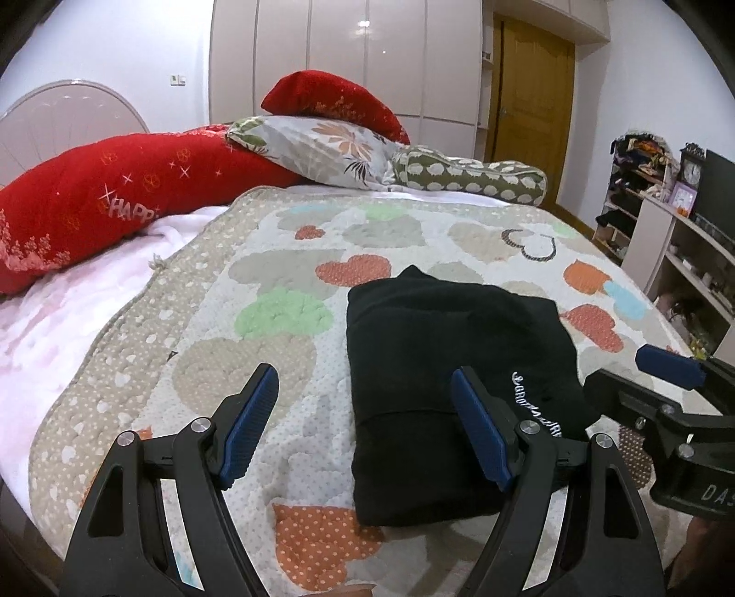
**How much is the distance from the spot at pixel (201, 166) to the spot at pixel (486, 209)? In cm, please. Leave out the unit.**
63.1

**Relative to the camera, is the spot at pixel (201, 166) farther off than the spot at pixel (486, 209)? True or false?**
false

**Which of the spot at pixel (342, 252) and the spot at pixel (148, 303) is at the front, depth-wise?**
spot at pixel (148, 303)

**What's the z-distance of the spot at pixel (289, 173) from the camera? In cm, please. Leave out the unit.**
63.0

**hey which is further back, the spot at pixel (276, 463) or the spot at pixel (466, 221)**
spot at pixel (466, 221)

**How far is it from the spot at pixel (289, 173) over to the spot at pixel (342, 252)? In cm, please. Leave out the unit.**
38.7

